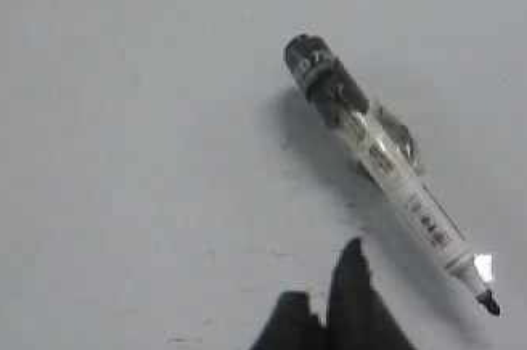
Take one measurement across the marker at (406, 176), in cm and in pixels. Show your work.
True span ≈ 13.1 cm
Edge pixels: (292, 38), (491, 278)
Span in the image = sqrt((491 - 292)^2 + (278 - 38)^2) = 312 px
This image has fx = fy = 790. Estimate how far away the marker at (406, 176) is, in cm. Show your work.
Depth = focal length * true span / span in the image = 790 * 13.1 / 312 = 33.2 cm
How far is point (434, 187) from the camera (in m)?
0.34
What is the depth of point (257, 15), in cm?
36.7
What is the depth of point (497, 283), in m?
0.33
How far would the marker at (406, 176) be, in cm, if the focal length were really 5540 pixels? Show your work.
Depth = focal length * true span / span in the image = 5540 * 13.1 / 312 = 232.6 cm
